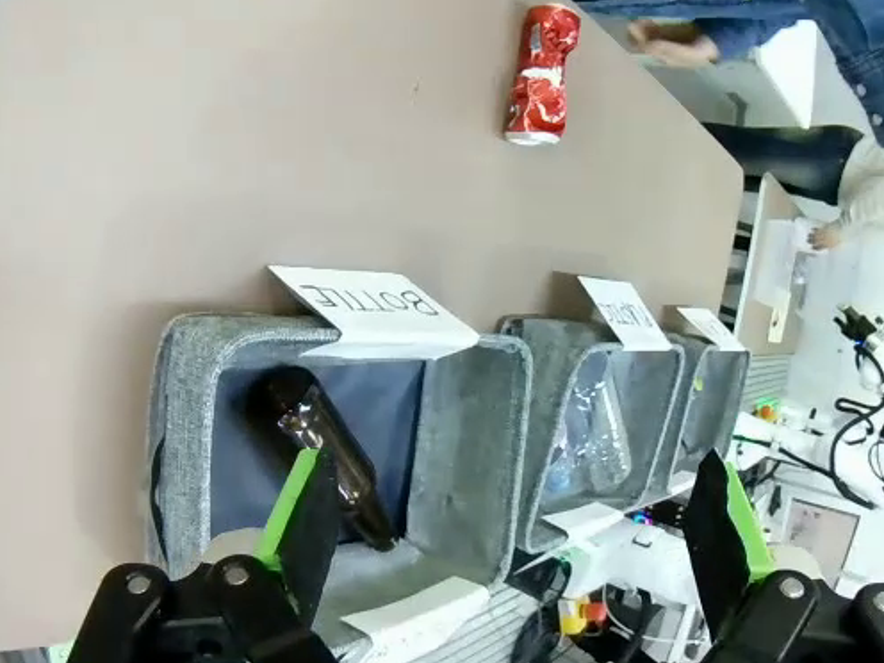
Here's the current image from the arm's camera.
* **the red can at pixel (540, 72) aperture needed:** 46 millimetres
* **the red can at pixel (540, 72) depth:** 554 millimetres
